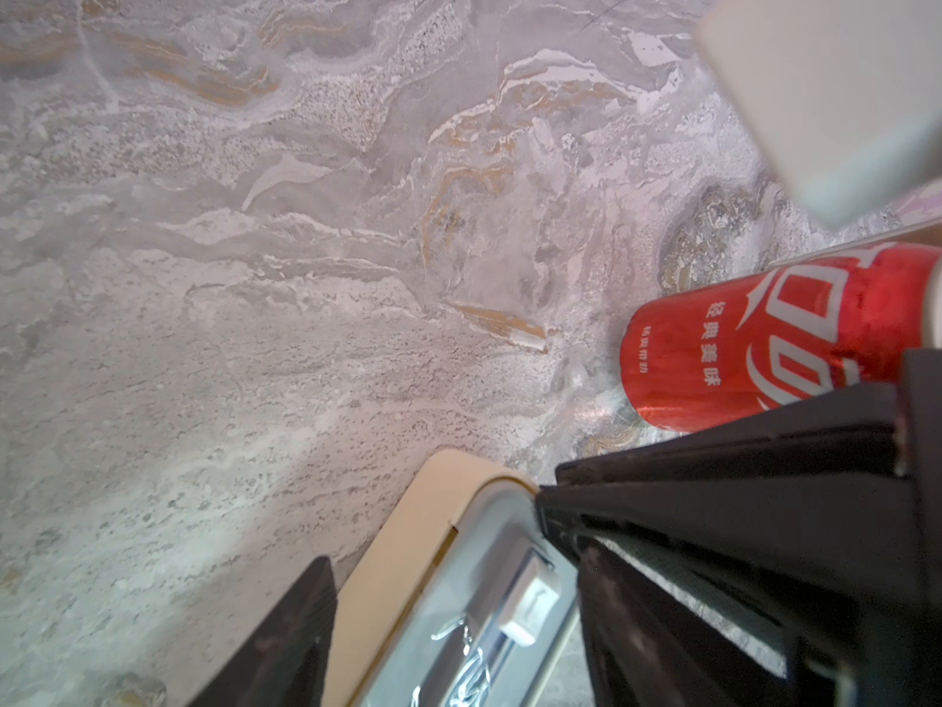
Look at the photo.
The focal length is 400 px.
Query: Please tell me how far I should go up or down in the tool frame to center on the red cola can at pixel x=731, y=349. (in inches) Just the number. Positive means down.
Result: -0.8
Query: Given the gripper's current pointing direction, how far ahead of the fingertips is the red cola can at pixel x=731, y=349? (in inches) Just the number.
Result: 2.7
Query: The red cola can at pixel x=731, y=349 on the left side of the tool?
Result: no
